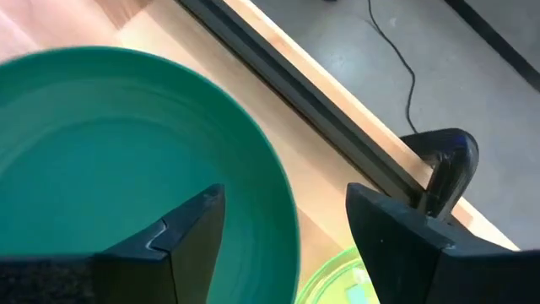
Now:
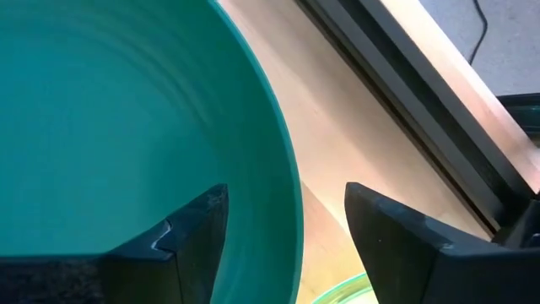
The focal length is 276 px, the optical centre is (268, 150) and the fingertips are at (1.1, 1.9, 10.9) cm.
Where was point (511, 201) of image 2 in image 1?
[412, 194]
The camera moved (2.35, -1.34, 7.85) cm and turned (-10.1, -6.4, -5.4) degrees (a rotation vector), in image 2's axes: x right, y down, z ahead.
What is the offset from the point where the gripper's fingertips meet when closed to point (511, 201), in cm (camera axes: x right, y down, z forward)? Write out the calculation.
In image 1: (412, 194)
Lens distortion: small
With the camera's turn undone = (412, 194) rotated by (10.1, 6.4, 5.4) degrees = (448, 162)
Shift in x = 448 - 511 = -63 px
Pixels from centre = 448 - 268 = 180 px
Depth = (focal length * move right - pixels from centre * move ahead) / shift = (276 * 2.35 - 180 * 7.85) / (-63) = (648.6 - 1413) / (-63) = -764.4 / (-63) = 12.1 cm
Right of the camera: about 10.8 cm
Down from the camera: about 2.3 cm
From the fingertips = (right, down, depth) - fingertips = (10.8, 2.3, 12.1) - (1.1, 1.9, 10.9) = (9.7, 0.4, 1.2) cm
If I closed now, would that point be between the fingertips? no
